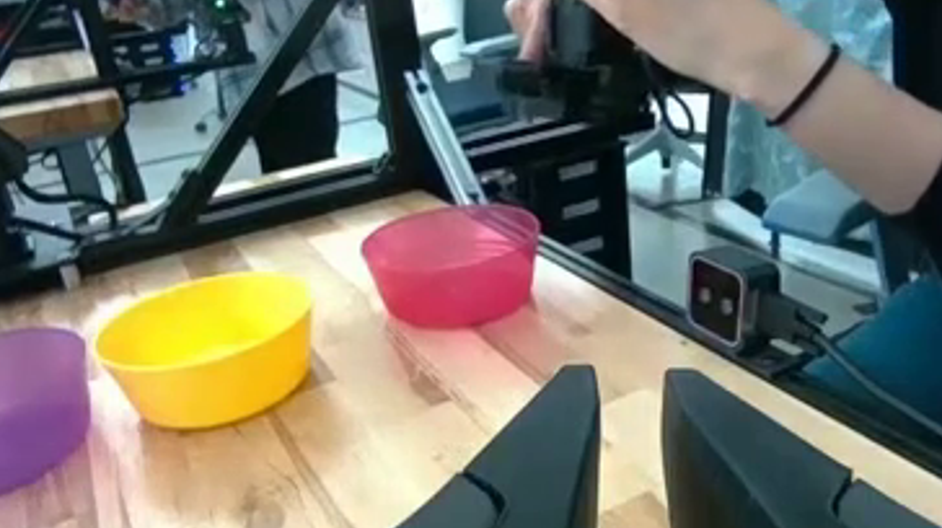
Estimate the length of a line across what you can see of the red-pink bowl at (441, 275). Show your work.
Physical span ≈ 10.5 cm
Edges: (372, 273), (535, 262)
Span in the image = √((535 − 372)² + (273 − 262)²) = 163 px
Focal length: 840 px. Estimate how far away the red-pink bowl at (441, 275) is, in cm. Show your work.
Distance = focal length × physical span / span in the image = 840 × 10.5 / 163 = 54.1 cm
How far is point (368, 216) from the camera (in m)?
0.77
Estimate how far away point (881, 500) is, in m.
0.07
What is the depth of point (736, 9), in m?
0.39
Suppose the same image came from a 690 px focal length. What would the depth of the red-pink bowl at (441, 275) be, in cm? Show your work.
Distance = focal length × physical span / span in the image = 690 × 10.5 / 163 = 44.4 cm
